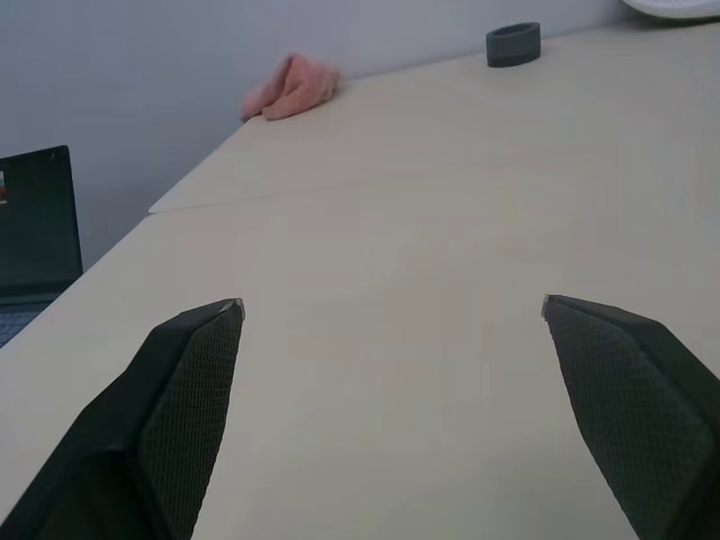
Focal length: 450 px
Q: What is the depth value of the spot at (609, 313) in metres? Number only.
A: 0.080
Q: Compute the depth of the spot at (234, 141) in camera coordinates. [metres] Number only.
A: 0.600
Q: delta depth the spot at (339, 70) vs the spot at (141, 397) in metres? Number only.
A: 0.574
Q: If you measured straight from the spot at (609, 313) to the spot at (339, 70) with a ruler, what would you get in metres? Number only.
A: 0.635
Q: Please give distance of the spot at (75, 239) from the spot at (234, 141). [metres] Number only.
A: 0.279
Q: Distance from camera: which is greater, the spot at (601, 446) or the spot at (75, 239)?
A: spot at (75, 239)
Q: Distance of the spot at (611, 389) from the lens in metres? Number only.
A: 0.076
Q: What distance is there between the spot at (141, 397) and the spot at (601, 446) in metres? Number only.
A: 0.078
